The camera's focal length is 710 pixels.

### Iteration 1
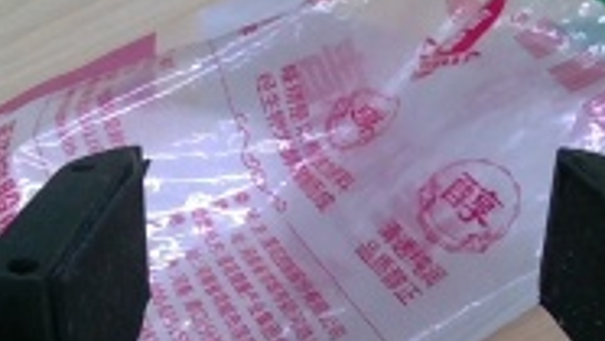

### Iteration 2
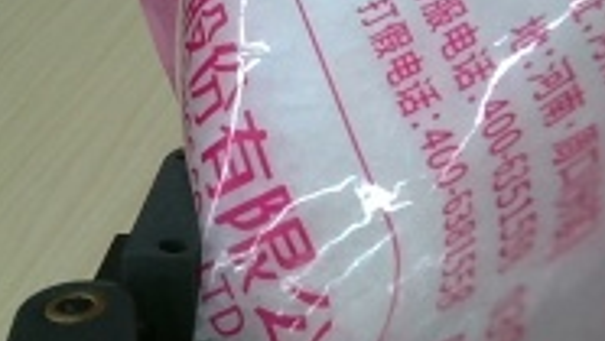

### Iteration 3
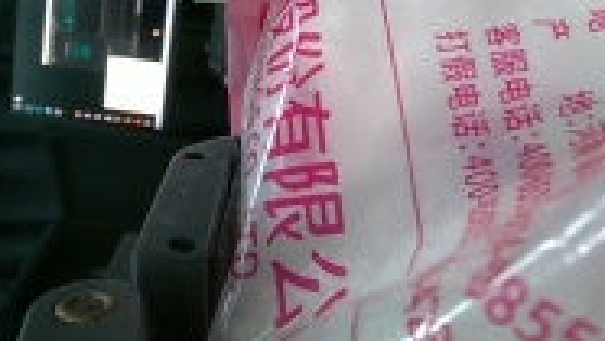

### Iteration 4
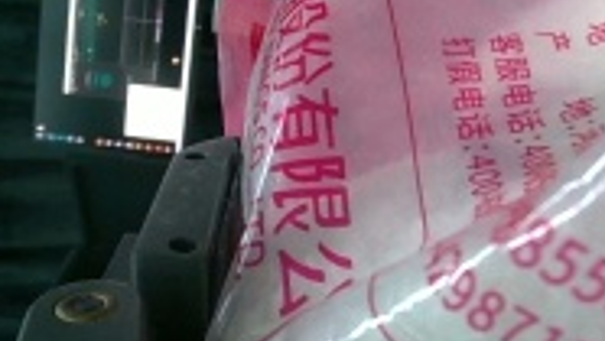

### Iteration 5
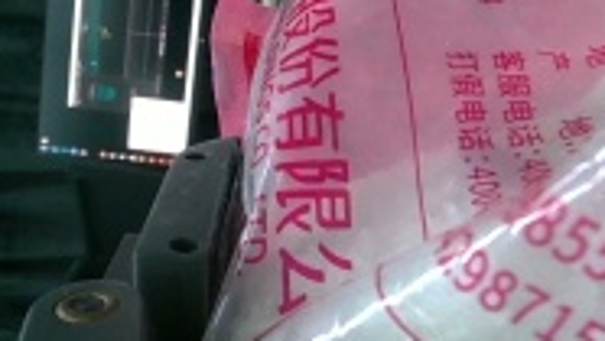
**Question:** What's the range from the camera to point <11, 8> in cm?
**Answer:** 214.8

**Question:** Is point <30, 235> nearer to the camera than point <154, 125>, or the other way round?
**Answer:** point <154, 125>

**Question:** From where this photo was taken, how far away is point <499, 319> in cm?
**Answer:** 6.1

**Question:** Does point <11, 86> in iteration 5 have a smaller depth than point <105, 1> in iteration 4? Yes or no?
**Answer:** No.

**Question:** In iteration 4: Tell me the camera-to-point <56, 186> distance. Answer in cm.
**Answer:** 222.7

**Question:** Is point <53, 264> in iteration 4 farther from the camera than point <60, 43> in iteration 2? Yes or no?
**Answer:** Yes.

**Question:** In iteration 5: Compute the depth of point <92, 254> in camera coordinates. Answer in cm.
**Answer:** 215.9

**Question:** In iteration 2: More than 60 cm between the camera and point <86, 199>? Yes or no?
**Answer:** No.

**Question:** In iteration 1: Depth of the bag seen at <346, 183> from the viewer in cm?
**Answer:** 15.4

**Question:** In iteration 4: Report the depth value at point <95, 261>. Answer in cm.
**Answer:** 211.2

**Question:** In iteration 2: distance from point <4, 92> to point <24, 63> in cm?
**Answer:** 1.9

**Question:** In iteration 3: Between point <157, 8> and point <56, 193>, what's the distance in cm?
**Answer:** 72.6

